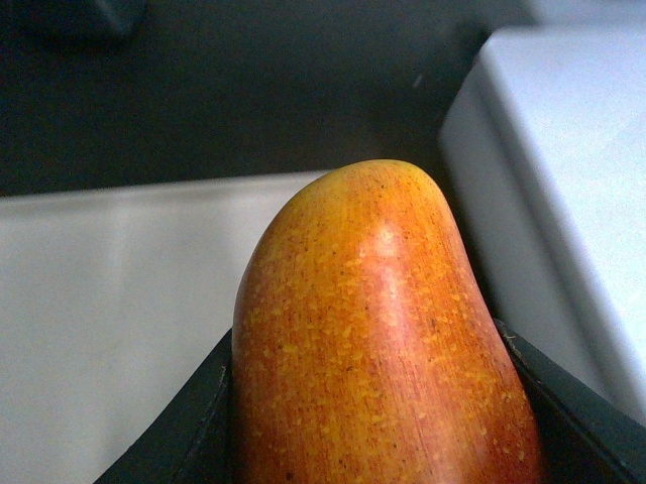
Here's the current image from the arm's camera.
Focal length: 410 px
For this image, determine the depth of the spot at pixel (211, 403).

Around 7 centimetres.

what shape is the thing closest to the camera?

it's a smooth dome that's rounded at the top and gets wider toward the bottom.

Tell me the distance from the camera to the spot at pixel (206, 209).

Around 27 centimetres.

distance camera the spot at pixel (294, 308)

Around 7 centimetres.

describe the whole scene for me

a glossy object fills the lower middle of the view, with dark pieces along its sides. behind it, out of focus, are a pale surface, a dark band across the top and a light grey or white shape on the right.

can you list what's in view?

there's a shiny orange-brown rounded thing up front, dark edges on either side of it, a pale flat surface, a dark area behind and a whitish block-like shape on the right.

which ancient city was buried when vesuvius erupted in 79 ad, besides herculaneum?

pompeii

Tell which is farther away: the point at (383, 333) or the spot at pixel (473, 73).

The spot at pixel (473, 73).

